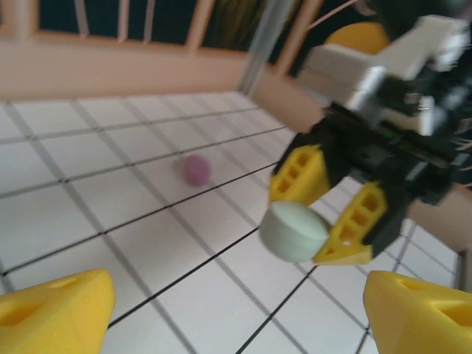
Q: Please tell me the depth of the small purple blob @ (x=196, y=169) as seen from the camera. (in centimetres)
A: 47.4 cm
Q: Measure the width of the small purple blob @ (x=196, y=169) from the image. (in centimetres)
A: 4.6 cm
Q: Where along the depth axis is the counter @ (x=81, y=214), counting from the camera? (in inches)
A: 14.0 in
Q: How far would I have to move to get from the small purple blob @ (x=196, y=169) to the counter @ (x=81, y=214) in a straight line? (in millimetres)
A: 182 mm
